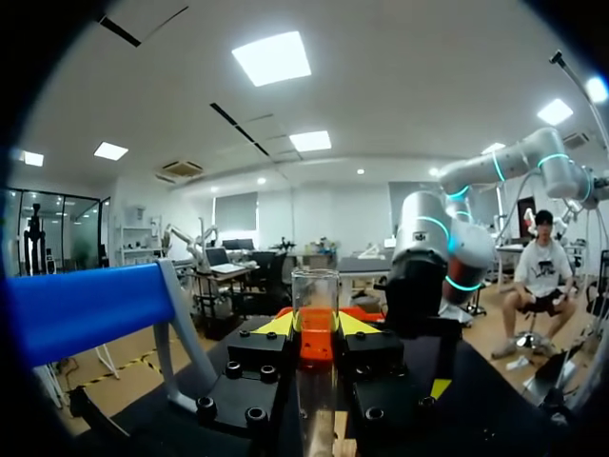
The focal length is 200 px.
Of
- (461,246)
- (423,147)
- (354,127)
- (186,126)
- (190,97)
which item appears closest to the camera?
(461,246)

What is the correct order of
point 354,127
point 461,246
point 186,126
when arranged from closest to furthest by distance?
point 461,246 → point 186,126 → point 354,127

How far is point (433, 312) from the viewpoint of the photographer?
0.677ft

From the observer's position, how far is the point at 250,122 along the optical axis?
7.468ft

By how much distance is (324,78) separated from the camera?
1553 millimetres

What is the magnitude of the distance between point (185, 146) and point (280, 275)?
102.60 inches

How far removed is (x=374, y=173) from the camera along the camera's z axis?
4.400m

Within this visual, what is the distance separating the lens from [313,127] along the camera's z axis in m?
2.571

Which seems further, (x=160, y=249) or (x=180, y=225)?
(x=180, y=225)

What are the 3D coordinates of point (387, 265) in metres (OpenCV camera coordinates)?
(0.752, 0.275, 1.982)

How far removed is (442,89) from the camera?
1435 mm

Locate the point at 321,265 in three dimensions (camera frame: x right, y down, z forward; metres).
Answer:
(0.125, 0.518, 3.909)

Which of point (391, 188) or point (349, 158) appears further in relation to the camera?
point (391, 188)

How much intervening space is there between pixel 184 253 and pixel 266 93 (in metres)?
4.435

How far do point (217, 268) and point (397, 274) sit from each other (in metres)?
2.120

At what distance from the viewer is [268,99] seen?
6.047ft

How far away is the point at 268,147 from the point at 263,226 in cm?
271.9

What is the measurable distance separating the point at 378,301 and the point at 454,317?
3.147ft

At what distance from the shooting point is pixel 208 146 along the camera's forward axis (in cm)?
272.0

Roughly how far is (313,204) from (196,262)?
3441 mm

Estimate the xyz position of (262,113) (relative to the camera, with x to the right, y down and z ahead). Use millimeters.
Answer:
(-656, -1557, 2119)

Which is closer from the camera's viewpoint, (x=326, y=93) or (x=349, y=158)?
(x=326, y=93)

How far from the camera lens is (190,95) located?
1447 mm
